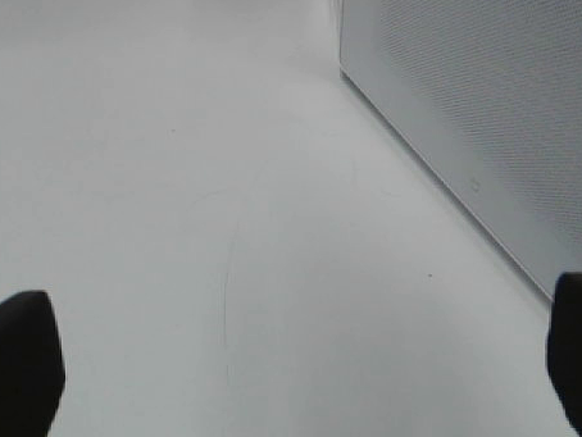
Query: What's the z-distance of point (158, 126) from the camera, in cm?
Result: 51.8
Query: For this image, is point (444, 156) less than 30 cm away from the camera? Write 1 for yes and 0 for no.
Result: 0
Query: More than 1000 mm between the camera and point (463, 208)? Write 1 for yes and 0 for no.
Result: 0
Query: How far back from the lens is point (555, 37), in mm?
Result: 311
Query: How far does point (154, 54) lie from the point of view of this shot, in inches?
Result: 22.7
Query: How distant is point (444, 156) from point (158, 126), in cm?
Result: 23.1
